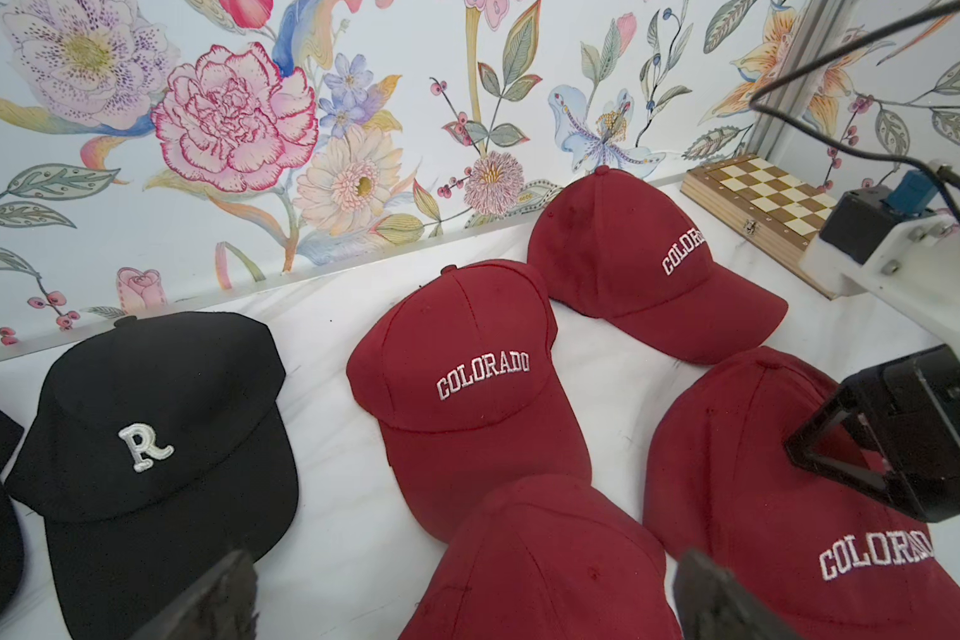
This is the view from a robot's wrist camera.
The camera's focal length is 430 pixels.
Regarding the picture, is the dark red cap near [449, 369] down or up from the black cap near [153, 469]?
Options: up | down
up
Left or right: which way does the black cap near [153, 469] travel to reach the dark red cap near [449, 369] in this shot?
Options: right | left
right
